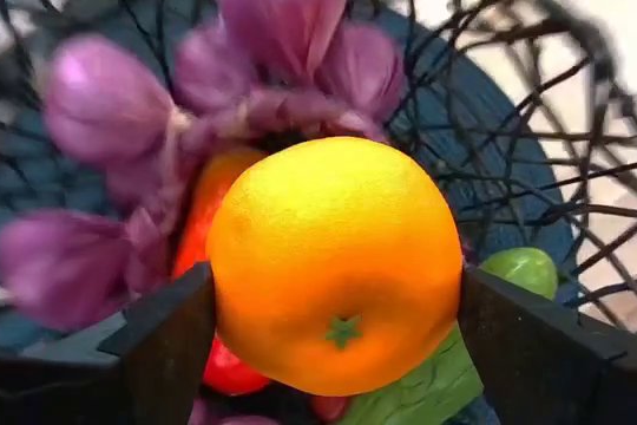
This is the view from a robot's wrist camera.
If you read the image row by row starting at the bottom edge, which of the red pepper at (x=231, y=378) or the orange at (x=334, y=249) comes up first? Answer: the red pepper
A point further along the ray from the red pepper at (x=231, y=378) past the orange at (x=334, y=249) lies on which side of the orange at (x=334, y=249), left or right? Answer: right
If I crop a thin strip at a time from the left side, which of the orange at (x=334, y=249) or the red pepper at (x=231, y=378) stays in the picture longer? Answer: the orange
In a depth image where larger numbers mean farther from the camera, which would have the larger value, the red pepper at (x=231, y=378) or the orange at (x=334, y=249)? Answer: the red pepper
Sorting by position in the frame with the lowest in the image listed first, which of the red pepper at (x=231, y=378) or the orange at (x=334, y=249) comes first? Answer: the red pepper
